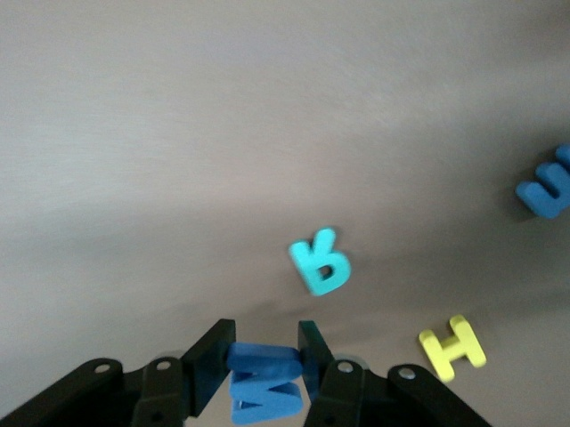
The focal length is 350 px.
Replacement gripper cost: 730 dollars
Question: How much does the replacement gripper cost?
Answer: 730 dollars

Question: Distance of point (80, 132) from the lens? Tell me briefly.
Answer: Point (80, 132) appears at a camera distance of 18.5cm.

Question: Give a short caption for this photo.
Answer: Black gripper among colourful letters

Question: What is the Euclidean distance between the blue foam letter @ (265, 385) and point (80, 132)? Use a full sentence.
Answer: Taking depth into account, the blue foam letter @ (265, 385) and point (80, 132) are 16.1cm apart.

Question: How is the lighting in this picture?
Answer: The lighting is dim and uneven, with soft shadows across the grey surface.

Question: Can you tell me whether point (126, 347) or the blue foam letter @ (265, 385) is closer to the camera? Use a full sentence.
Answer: Of point (126, 347) and the blue foam letter @ (265, 385), the shallower in depth is the blue foam letter @ (265, 385).

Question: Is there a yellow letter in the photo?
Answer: Yes, there is.

